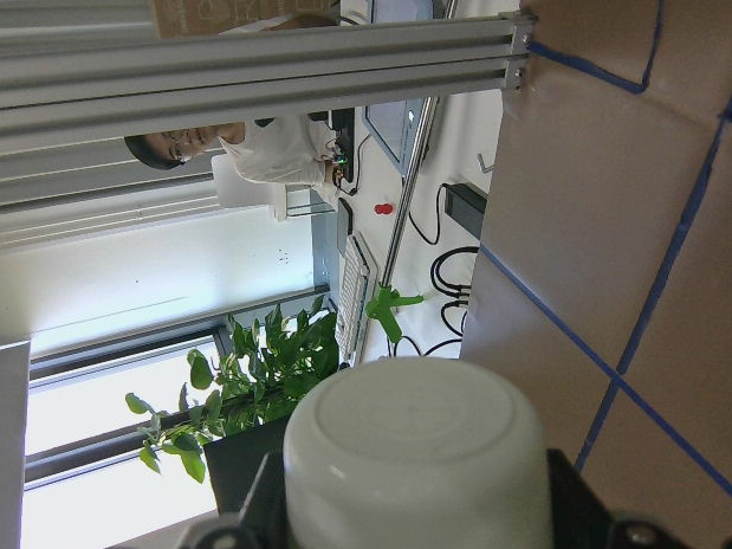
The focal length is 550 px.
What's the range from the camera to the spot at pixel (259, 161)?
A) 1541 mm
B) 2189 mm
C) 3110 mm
A
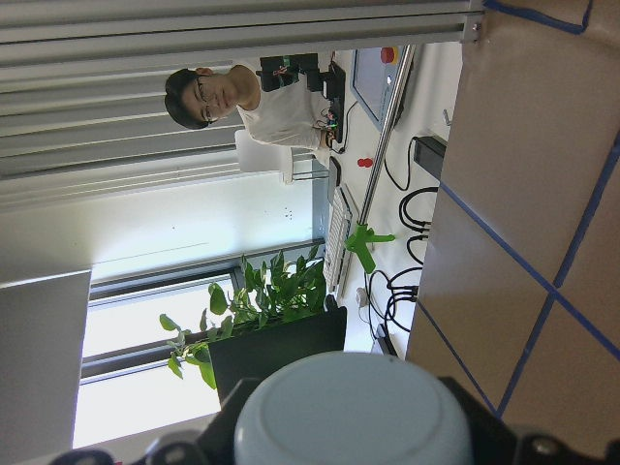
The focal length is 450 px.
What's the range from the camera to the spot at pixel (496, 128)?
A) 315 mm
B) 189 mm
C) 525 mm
C
